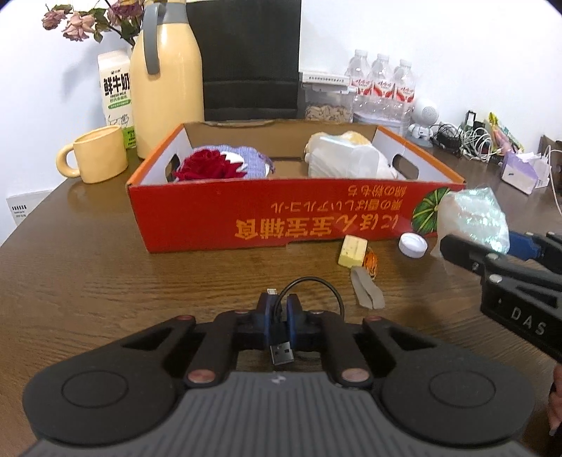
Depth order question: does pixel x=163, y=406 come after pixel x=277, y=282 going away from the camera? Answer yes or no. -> no
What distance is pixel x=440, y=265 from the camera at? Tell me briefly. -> Pixel x=440, y=265 is at a depth of 22.4 centimetres.
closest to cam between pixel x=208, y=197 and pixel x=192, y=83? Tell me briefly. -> Measured from the camera, the closer of pixel x=208, y=197 and pixel x=192, y=83 is pixel x=208, y=197.
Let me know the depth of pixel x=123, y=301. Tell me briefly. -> From the lens, pixel x=123, y=301 is about 17.9 centimetres away.
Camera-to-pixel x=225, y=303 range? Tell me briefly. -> Seen from the camera, pixel x=225, y=303 lies at a depth of 18.6 centimetres.
